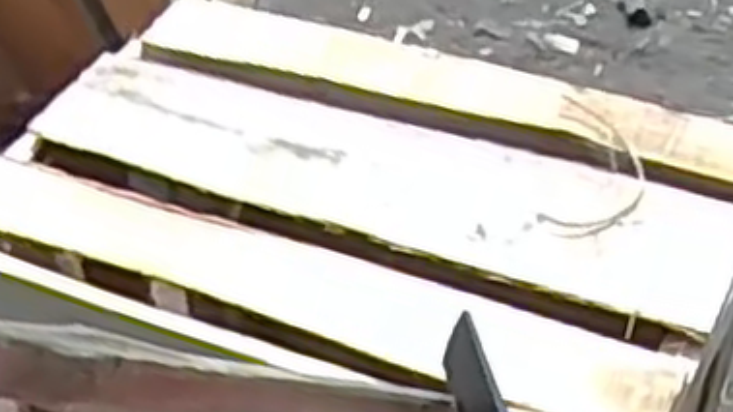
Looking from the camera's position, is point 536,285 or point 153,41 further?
point 153,41

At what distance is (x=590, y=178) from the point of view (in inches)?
33.66

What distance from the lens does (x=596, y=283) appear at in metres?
0.795

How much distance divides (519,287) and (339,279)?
116 mm

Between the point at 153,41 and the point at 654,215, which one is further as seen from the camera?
the point at 153,41

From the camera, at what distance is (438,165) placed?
0.879 m

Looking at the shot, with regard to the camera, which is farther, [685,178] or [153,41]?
[153,41]

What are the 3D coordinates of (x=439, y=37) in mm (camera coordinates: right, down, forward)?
(95, -214, 1647)

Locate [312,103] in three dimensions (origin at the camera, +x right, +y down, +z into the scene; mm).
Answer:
(-38, -74, 939)

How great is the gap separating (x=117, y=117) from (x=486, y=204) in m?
0.281

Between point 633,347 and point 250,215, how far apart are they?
0.896ft

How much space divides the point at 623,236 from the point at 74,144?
1.281ft

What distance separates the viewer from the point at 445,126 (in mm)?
908

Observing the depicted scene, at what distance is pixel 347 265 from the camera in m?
0.830

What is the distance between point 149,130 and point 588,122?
311 mm

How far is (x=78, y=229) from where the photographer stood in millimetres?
867

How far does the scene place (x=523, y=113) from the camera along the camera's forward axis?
2.959ft

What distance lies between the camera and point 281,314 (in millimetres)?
806

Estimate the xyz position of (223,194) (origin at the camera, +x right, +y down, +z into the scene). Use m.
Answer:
(-0.097, -0.007, 0.886)

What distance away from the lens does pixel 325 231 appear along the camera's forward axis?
2.788 feet

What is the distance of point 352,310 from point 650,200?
0.213 meters
